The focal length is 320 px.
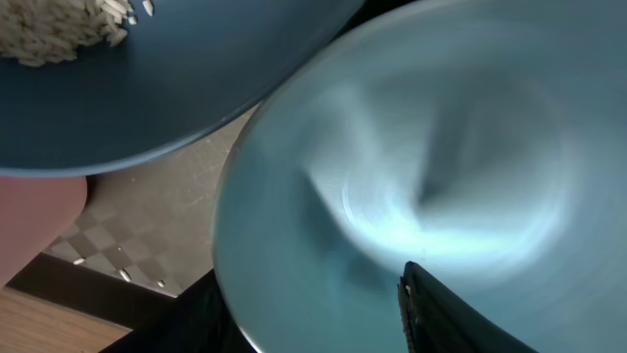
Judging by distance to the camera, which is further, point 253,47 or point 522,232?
point 522,232

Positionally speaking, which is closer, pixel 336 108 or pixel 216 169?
pixel 336 108

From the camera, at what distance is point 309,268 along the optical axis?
0.107m

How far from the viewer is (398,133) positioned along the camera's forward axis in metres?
0.101

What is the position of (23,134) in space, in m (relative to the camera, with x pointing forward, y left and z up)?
(0.082, 0.075, 0.010)

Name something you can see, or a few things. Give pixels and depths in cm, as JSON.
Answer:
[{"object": "light blue bowl", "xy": [442, 147], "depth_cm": 10.2}, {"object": "plate", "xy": [196, 88], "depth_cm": 8.3}]

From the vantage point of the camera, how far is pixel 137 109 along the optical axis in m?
0.086

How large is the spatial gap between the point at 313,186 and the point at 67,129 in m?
0.071

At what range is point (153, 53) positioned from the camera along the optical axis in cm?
9.9

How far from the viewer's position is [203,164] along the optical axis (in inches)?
4.89

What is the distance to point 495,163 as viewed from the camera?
4.04 inches

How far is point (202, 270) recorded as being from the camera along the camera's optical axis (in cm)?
14.7

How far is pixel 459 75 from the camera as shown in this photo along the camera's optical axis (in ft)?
0.291

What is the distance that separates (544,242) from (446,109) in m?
0.059

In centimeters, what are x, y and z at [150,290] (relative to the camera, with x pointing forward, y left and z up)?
(15.7, 8.0, -5.8)

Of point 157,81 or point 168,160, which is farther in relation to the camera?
point 168,160

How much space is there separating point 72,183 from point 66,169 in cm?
6.1

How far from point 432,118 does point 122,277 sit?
15.8 centimetres
